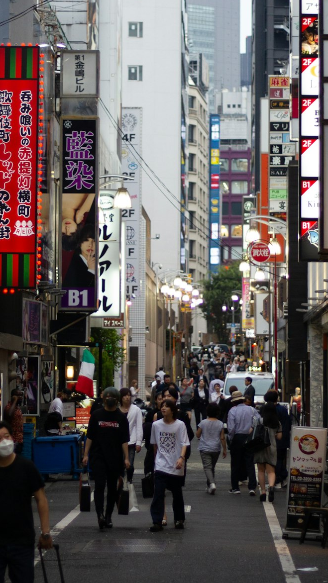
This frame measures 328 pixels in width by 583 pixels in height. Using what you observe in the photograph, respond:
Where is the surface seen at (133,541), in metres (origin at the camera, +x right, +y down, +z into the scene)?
(-0.37, 3.03, 14.30)

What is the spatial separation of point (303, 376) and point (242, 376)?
753cm

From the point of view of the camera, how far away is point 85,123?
30329mm

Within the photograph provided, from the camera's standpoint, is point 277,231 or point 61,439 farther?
point 277,231

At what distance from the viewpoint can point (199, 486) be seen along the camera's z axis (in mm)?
22280

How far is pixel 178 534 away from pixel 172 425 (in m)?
1.41

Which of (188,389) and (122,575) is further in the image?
(188,389)

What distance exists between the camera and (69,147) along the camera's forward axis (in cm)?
3062

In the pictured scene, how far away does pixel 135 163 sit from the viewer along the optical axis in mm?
61055

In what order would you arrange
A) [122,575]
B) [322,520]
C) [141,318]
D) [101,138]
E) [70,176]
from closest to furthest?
[122,575], [322,520], [70,176], [101,138], [141,318]

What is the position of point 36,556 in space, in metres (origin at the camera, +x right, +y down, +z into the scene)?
(-1.40, 2.91, 12.97)

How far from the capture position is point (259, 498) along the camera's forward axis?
2017cm

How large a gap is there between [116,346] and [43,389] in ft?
35.9

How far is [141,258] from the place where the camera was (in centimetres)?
5825

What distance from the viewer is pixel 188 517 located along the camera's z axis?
56.5 ft

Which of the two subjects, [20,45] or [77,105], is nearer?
[20,45]

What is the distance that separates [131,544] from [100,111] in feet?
146

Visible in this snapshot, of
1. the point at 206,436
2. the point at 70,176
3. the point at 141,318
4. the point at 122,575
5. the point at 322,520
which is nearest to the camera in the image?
the point at 122,575

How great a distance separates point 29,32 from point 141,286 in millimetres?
33926

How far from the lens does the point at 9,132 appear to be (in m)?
20.8

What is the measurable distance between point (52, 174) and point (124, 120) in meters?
33.4

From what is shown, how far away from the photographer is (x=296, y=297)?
126 ft

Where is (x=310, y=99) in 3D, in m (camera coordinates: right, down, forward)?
(2.98, -3.91, 23.65)
